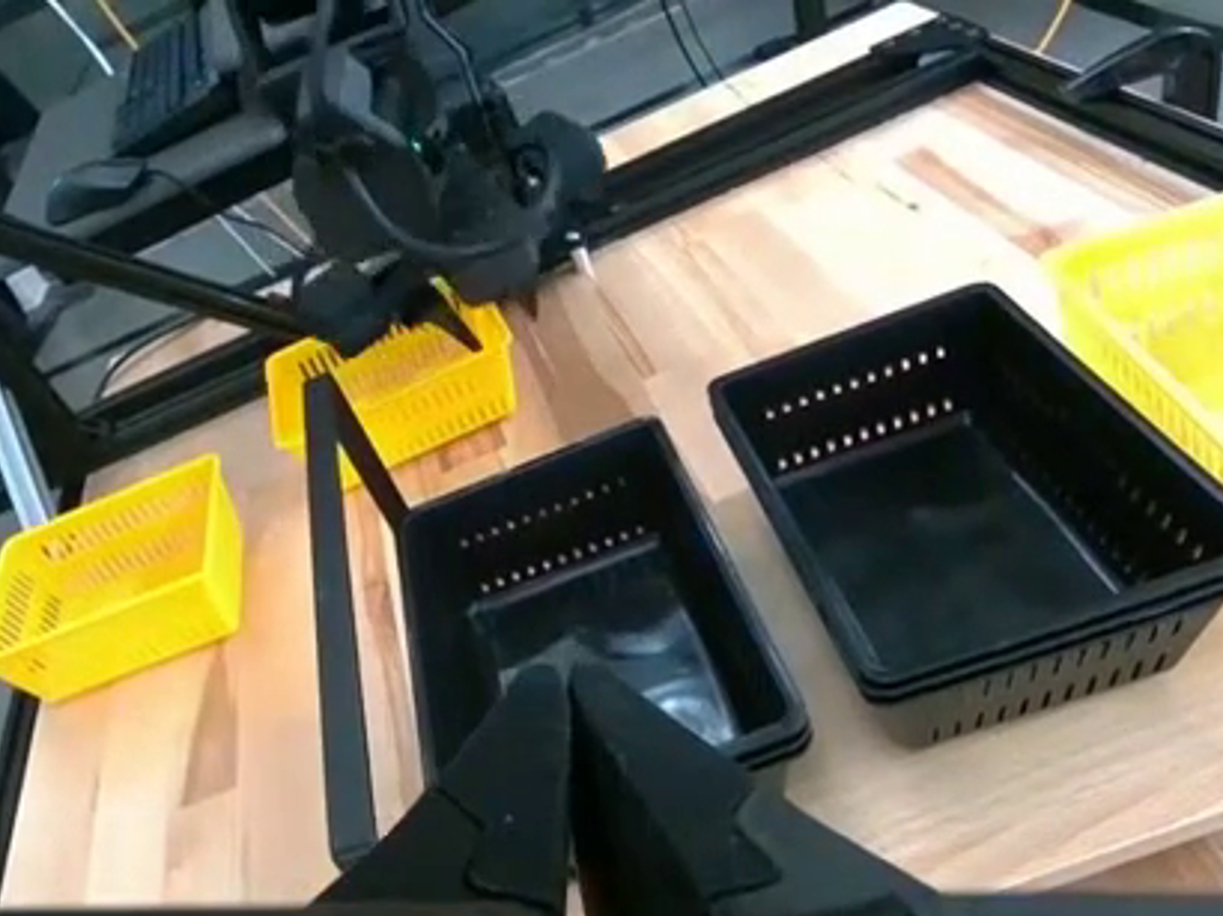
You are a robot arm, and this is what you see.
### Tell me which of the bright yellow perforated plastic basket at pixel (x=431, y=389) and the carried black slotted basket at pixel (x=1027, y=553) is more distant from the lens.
bright yellow perforated plastic basket

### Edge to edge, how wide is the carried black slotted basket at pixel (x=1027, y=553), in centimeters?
11.6

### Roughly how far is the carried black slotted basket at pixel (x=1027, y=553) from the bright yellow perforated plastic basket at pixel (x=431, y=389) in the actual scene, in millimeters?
336

